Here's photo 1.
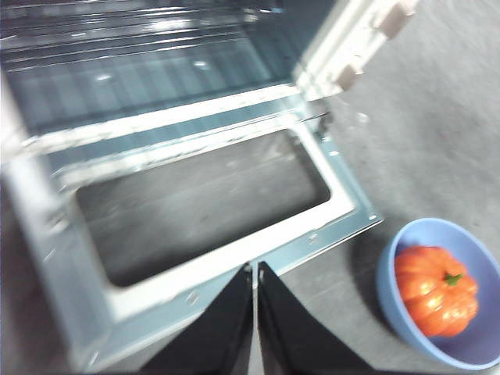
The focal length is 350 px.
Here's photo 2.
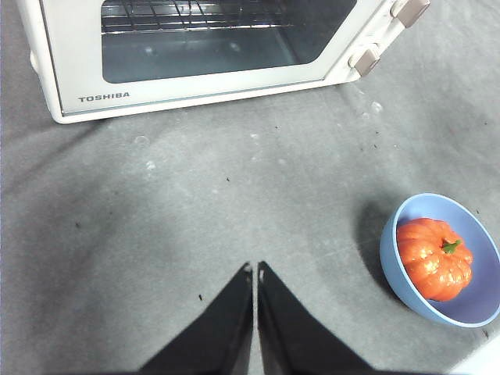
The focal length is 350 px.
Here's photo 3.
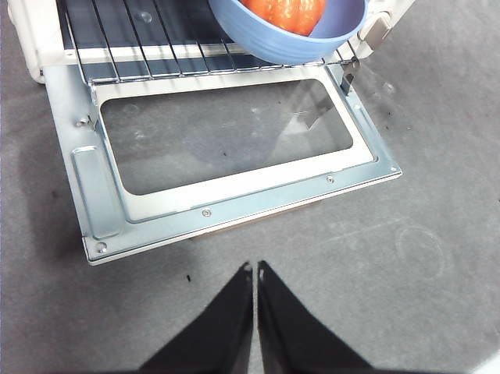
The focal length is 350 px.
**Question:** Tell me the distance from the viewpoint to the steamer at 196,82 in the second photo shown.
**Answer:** The steamer at 196,82 in the second photo shown is at a depth of 34.2 cm.

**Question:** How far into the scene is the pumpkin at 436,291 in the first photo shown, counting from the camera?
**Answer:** The estimated depth of the pumpkin at 436,291 in the first photo shown from the camera is 31.7 cm.

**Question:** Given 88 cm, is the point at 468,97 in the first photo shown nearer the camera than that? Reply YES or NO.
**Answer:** YES

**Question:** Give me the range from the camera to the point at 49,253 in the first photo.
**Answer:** Relative to the camera, the point at 49,253 in the first photo sits at a depth of 25.0 cm.

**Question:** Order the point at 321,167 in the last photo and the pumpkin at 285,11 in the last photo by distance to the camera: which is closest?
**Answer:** Of the point at 321,167 in the last photo and the pumpkin at 285,11 in the last photo, the one in front from the camera's view is the pumpkin at 285,11 in the last photo.

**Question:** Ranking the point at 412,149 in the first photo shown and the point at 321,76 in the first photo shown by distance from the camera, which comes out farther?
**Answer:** In terms of distance to the camera, between the point at 412,149 in the first photo shown and the point at 321,76 in the first photo shown the larger belongs to the point at 412,149 in the first photo shown.

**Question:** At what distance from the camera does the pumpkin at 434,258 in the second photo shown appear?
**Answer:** The pumpkin at 434,258 in the second photo shown sits 34.5 cm from the camera.

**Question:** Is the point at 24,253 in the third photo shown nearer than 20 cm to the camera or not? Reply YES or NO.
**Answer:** NO

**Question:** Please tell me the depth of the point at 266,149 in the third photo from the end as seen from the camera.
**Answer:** The range from the camera to the point at 266,149 in the third photo from the end is 40.1 cm.

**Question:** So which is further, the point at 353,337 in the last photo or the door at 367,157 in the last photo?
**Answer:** When the point at 353,337 in the last photo and the door at 367,157 in the last photo are compared by camera distance, the farther is the door at 367,157 in the last photo.

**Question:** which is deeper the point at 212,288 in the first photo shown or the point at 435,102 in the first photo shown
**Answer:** Of the point at 212,288 in the first photo shown and the point at 435,102 in the first photo shown, the more remote from the camera is the point at 435,102 in the first photo shown.

